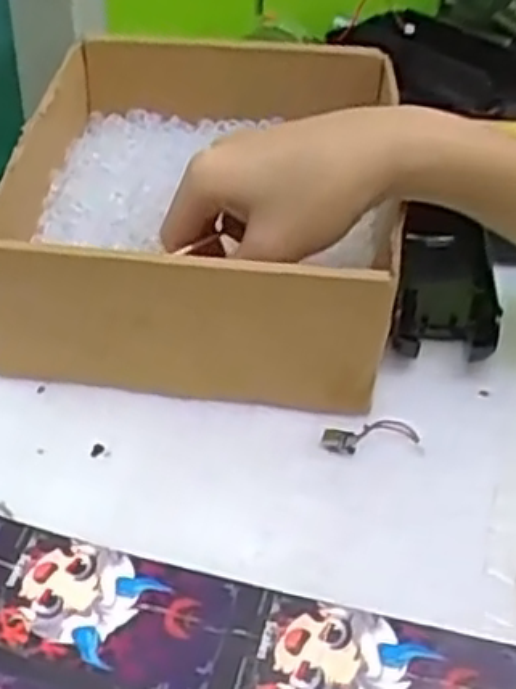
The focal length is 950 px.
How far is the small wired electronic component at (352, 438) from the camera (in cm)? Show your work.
Edge pixels: (321, 443), (415, 429)
True size ≈ 3.8 cm
Size in the image = sqrt((415 - 321)^2 + (443 - 429)^2) = 95 px
Depth = focal length * true size / size in the image = 950 * 3.8 / 95 = 38.0 cm
